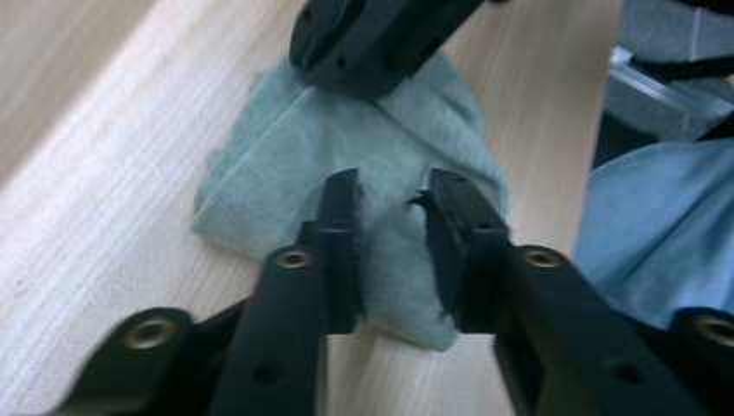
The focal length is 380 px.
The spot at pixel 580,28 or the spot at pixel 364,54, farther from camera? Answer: the spot at pixel 580,28
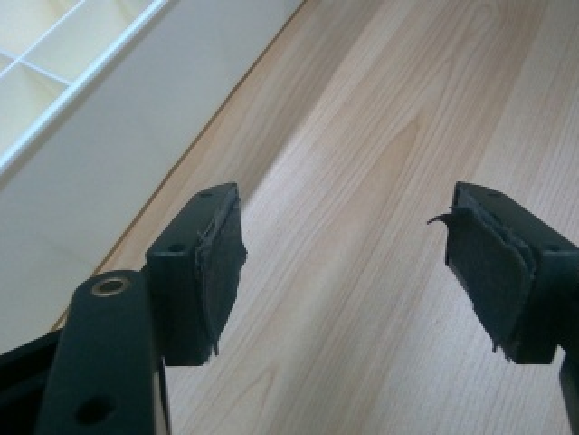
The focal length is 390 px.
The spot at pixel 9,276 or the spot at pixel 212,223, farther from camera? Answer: the spot at pixel 9,276
